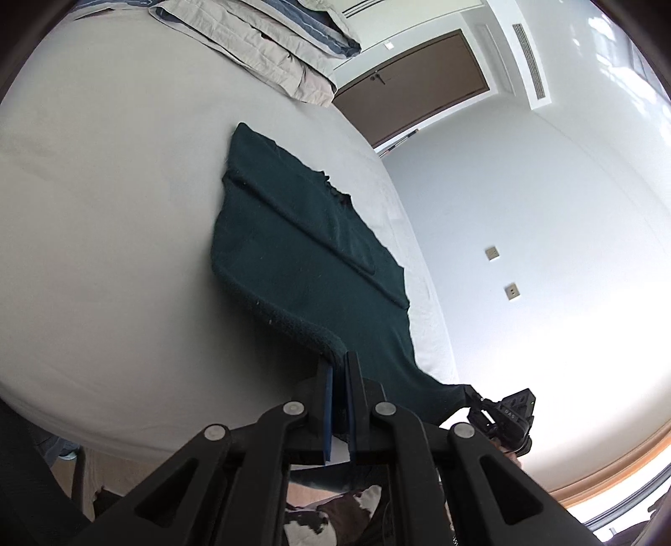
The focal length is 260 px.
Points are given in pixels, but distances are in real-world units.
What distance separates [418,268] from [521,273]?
1.059 meters

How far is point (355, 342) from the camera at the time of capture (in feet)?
1.190

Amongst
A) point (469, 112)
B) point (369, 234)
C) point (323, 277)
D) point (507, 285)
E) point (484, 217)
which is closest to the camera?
point (323, 277)

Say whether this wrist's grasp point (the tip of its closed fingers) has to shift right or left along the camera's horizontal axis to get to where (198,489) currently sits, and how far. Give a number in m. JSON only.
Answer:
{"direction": "left", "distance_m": 0.034}

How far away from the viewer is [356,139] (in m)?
1.229

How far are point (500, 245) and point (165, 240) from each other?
6.387 ft

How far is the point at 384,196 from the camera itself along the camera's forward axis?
3.409 ft

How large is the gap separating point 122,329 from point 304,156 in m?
0.526

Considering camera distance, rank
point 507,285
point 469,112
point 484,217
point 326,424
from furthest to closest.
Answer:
point 469,112 > point 484,217 > point 507,285 > point 326,424

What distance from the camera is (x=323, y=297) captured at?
1.130 feet

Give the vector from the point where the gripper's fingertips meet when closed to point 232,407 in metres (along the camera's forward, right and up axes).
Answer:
(0.048, -0.082, -0.060)

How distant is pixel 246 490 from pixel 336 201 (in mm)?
553

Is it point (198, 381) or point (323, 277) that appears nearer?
point (198, 381)

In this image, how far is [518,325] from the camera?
1.321 metres

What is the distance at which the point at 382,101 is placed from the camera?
2380 mm

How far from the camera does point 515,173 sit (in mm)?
1627

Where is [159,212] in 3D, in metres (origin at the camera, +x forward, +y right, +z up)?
(0.189, -0.162, 0.071)

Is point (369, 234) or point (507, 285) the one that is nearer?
point (369, 234)

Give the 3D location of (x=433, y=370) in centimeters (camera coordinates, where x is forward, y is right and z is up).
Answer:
(59.9, 24.9, -20.6)

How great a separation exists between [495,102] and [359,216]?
10.015ft

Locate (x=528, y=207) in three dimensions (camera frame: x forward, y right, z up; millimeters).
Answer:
(1488, 1475, 631)

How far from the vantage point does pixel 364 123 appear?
2.626 meters

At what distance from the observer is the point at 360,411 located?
80 millimetres

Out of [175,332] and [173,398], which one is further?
[175,332]

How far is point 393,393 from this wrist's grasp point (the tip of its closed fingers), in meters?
0.289

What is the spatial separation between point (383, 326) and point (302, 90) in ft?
2.392

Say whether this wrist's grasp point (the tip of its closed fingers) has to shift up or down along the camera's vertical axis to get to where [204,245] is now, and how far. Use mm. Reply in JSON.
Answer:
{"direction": "up", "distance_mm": 78}
